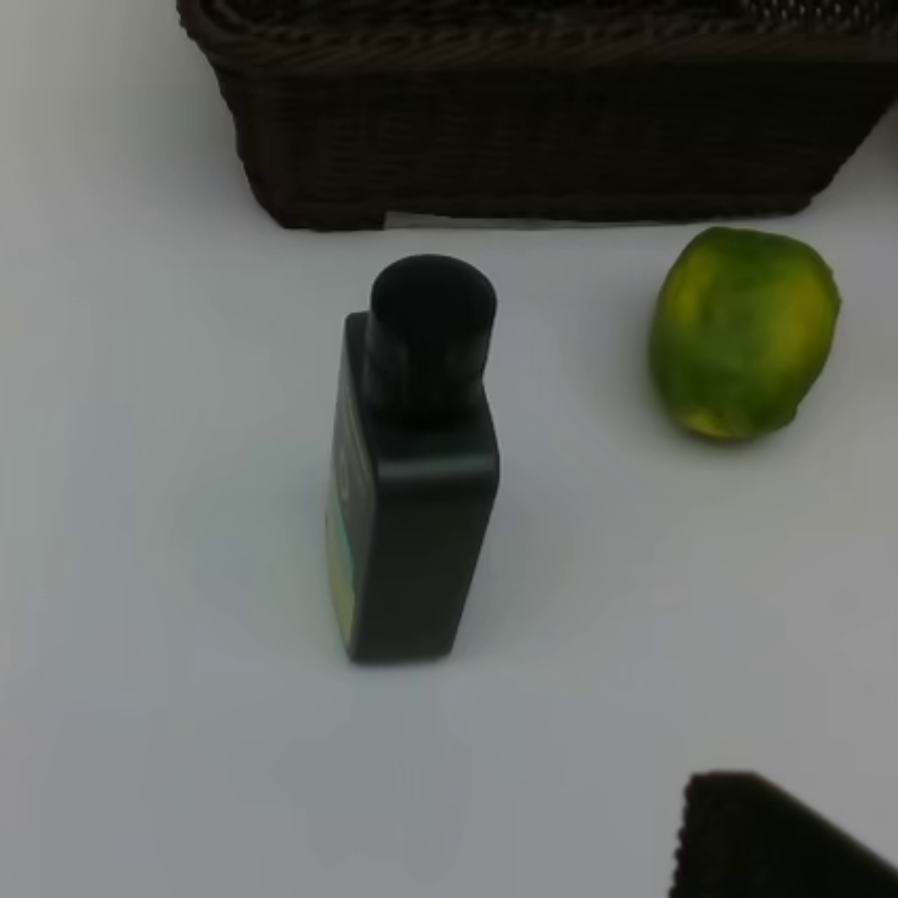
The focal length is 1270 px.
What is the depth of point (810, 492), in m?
0.456
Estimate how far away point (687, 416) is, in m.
0.454
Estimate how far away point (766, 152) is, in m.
0.498
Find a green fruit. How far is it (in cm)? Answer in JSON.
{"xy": [750, 303], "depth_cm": 43.5}
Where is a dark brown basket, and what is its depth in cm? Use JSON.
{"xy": [546, 110], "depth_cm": 47.3}
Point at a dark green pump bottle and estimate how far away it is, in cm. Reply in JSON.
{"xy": [414, 441], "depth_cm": 33.5}
